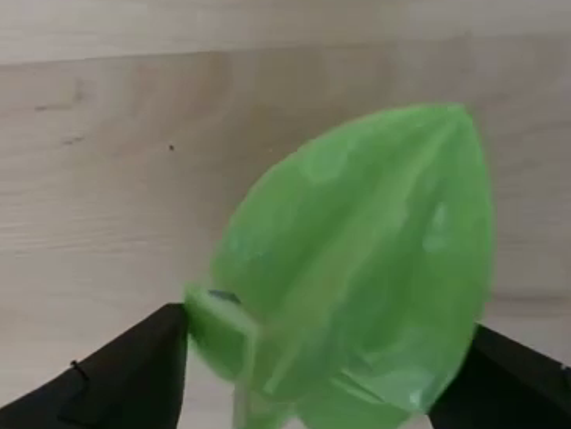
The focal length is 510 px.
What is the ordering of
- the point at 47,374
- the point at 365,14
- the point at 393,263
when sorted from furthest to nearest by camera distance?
1. the point at 47,374
2. the point at 365,14
3. the point at 393,263

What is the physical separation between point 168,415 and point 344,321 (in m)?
0.035

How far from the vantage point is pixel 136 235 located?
122 millimetres

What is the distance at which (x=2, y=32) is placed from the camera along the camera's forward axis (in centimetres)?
10.4

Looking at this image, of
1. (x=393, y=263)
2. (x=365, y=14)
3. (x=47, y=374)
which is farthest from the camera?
(x=47, y=374)

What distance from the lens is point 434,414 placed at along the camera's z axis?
3.69 inches

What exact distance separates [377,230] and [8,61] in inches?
3.41

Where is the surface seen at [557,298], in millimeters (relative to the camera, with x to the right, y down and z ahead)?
(66, 20, 127)

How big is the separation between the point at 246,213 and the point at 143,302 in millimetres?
56

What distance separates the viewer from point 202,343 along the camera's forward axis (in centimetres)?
9.6

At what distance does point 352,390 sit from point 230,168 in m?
0.056

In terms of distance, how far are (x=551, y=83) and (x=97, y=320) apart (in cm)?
12.0

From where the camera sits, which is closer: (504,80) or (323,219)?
(323,219)

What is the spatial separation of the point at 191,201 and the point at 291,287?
0.147 ft

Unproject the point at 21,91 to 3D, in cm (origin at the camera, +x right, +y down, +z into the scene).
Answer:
(-5.8, -2.7, 10.9)

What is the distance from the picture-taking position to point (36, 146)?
11.3 centimetres

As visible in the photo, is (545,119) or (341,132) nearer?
(341,132)

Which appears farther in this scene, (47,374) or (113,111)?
(47,374)

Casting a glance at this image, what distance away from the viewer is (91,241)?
123 mm

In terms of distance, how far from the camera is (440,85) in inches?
4.23

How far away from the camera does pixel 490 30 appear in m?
0.103

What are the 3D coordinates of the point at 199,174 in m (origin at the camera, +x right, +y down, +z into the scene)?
(-0.020, -0.009, 0.116)

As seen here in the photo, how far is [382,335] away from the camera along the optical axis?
0.080 metres
